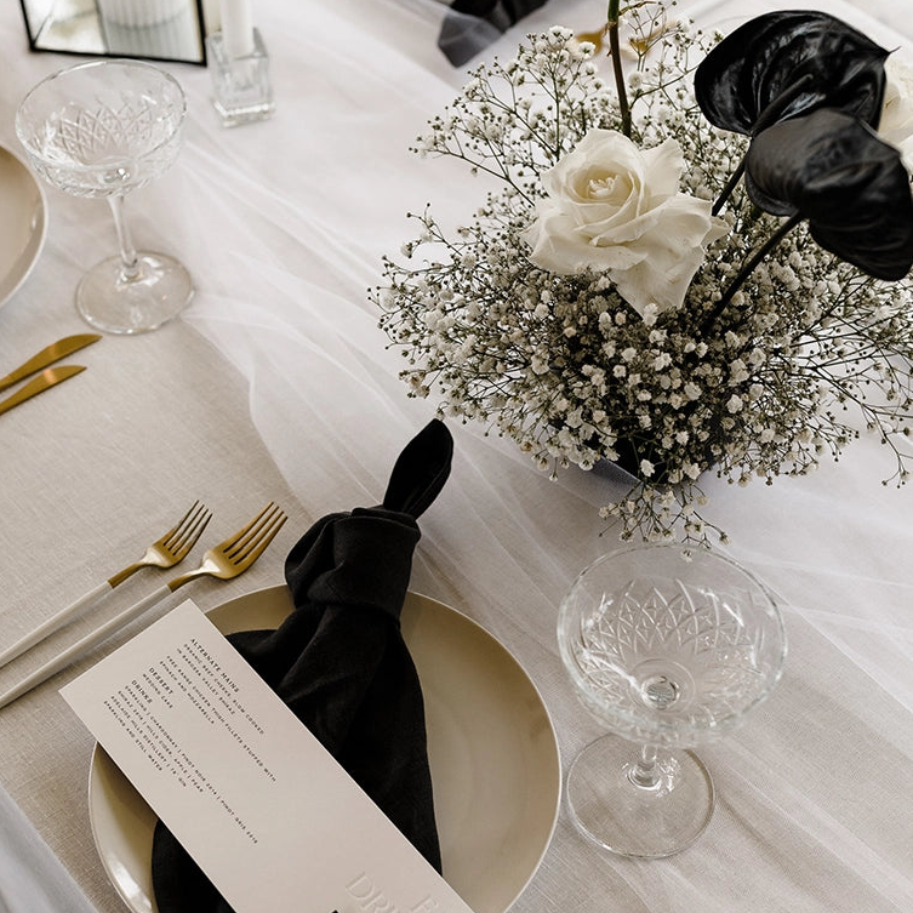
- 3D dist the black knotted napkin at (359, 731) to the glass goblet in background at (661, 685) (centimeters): 16.1
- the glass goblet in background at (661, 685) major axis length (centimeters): 16.6
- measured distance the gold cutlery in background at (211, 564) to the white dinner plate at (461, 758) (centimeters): 19.2
